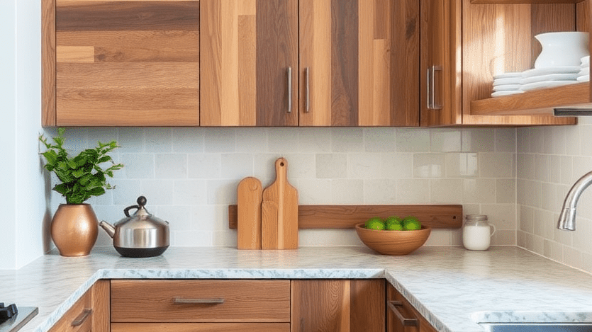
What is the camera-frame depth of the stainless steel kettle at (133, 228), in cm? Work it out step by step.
Edges: (126, 207), (158, 255)
Actual size across the line of sight ≈ 22.9 cm
Size in pixels = sqrt((158 - 126)^2 + (255 - 207)^2) = 58 px
Focal length ≈ 810 px
Depth = focal length * actual size / size in pixels = 810 * 22.9 / 58 = 319.8 cm
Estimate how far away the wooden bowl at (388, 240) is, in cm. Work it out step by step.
Edges: (355, 230), (431, 232)
Actual size across the line of sight ≈ 29.9 cm
Size in pixels = sqrt((431 - 355)^2 + (232 - 230)^2) = 76 px
Depth = focal length * actual size / size in pixels = 810 * 29.9 / 76 = 318.7 cm
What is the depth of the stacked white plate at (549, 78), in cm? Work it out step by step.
Edges: (521, 81), (579, 71)
Actual size across the line of sight ≈ 16.7 cm
Size in pixels = sqrt((579 - 521)^2 + (81 - 71)^2) = 59 px
Depth = focal length * actual size / size in pixels = 810 * 16.7 / 59 = 229.3 cm
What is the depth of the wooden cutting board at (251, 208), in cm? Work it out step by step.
Edges: (249, 176), (249, 249)
Actual size across the line of sight ≈ 31.3 cm
Size in pixels = 249 - 176 = 73 px
Depth = focal length * actual size / size in pixels = 810 * 31.3 / 73 = 347.3 cm
